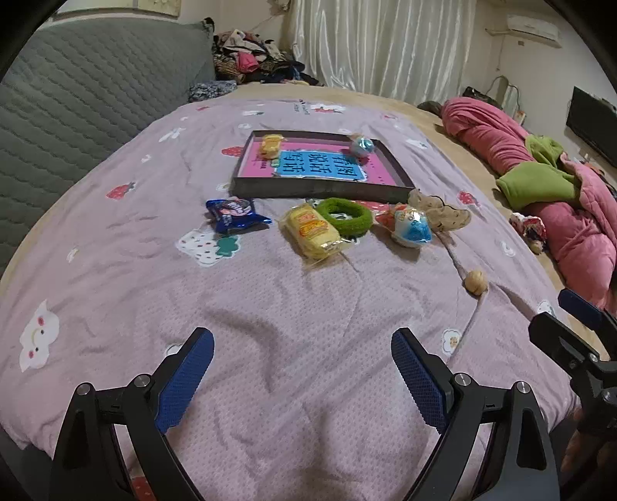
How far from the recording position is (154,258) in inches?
9.71

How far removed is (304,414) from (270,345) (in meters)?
0.07

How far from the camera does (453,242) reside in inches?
12.21

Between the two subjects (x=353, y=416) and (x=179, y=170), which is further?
(x=179, y=170)

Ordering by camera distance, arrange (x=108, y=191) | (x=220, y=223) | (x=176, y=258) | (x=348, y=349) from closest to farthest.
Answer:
(x=348, y=349)
(x=176, y=258)
(x=220, y=223)
(x=108, y=191)

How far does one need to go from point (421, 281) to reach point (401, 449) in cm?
18.5

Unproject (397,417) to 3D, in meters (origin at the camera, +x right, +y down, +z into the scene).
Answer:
(0.075, 0.125, 0.154)

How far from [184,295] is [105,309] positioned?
10.1 centimetres

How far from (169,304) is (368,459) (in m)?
0.23

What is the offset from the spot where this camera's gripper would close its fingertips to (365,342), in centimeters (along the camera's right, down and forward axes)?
(5.4, 3.4, 6.7)

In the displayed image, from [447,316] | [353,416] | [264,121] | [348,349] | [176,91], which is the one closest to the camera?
[353,416]

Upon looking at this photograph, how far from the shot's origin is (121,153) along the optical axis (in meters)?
0.44

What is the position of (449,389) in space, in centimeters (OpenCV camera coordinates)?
(5.0, 4.4, 6.4)

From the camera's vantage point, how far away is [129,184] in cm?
34.7

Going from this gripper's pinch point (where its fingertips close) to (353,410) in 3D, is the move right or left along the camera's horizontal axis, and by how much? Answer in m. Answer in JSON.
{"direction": "right", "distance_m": 0.038}

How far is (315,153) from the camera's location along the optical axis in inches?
18.64

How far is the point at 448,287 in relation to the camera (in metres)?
0.25

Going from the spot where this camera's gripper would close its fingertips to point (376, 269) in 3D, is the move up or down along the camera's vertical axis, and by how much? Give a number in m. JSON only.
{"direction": "up", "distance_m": 0.029}

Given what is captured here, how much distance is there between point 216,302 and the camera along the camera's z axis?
21.8 centimetres

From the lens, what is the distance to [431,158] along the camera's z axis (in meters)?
0.55

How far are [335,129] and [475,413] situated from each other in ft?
2.22

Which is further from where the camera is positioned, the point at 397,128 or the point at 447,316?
the point at 397,128

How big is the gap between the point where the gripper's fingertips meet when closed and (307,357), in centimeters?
7.0

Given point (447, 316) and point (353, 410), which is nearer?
point (353, 410)

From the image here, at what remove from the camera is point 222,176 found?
15.29 inches

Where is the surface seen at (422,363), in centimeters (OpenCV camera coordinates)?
(4.7, 4.0, 8.1)

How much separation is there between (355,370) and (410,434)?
0.08 meters
